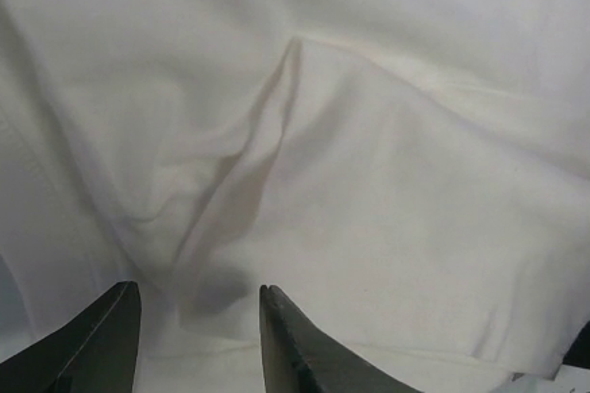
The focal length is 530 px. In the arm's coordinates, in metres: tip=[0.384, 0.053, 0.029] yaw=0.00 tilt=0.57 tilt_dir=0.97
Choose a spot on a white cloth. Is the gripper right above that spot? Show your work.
White cloth: pixel (361, 95)
Spot straight below the gripper: (181, 266)
Gap right in the picture ≈ 0.058 m
Gap up in the picture ≈ 0.051 m
Picture right, in the arm's axes = (cos(yaw), sin(yaw)) = (cos(0.00), sin(0.00)) = (1.000, 0.000)
Picture up, in the arm's axes = (-sin(yaw), cos(yaw)) = (0.000, 1.000)
Move = gap right · picture right + gap up · picture up = 0.058 · (1.000, 0.000) + 0.051 · (0.000, 1.000) = (0.058, 0.051) m
Goal = tip + move = (0.384, 0.053) + (0.058, 0.051) = (0.442, 0.104) m
Distance to move = √(0.058² + 0.051²) = 0.077 m
Lined up (within 0.02 m)? 0.077 ≥ 0.02, so no
